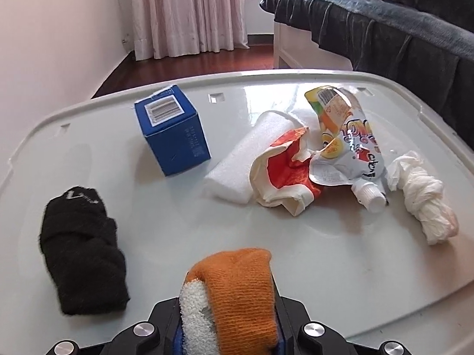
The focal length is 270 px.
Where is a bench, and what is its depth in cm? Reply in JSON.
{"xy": [359, 282], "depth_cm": 15.2}
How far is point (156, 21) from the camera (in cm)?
138.7
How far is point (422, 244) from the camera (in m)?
0.164
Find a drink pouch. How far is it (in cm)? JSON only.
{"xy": [350, 144], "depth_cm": 18.9}
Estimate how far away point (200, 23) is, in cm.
145.4
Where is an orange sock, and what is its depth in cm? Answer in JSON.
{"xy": [233, 317], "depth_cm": 7.9}
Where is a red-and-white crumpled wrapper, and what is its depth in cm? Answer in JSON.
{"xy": [285, 178], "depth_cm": 20.4}
